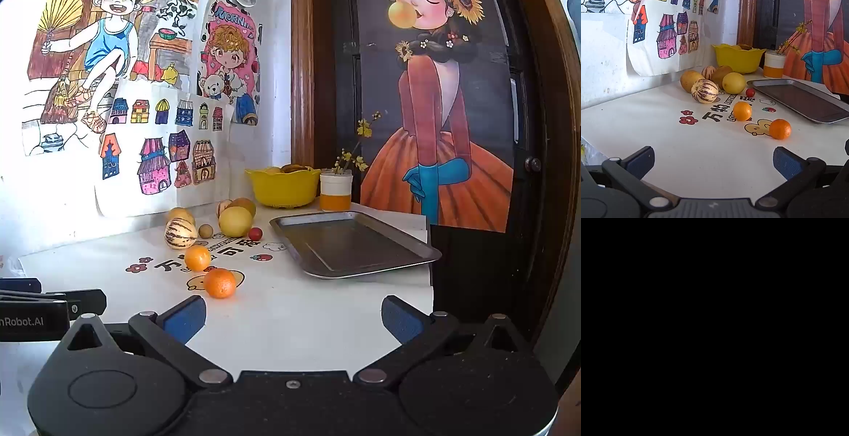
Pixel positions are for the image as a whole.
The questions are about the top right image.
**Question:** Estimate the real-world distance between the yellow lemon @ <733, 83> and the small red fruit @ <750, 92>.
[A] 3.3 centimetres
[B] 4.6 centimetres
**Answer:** [B] 4.6 centimetres

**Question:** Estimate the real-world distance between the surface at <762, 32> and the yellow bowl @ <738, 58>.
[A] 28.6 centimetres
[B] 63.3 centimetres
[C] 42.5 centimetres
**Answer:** [C] 42.5 centimetres

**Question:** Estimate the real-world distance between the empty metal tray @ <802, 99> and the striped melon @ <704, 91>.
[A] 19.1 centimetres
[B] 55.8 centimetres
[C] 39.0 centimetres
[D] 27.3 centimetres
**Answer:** [D] 27.3 centimetres

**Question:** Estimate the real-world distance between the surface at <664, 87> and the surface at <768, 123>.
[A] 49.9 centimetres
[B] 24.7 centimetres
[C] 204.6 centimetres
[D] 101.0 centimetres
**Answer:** [B] 24.7 centimetres

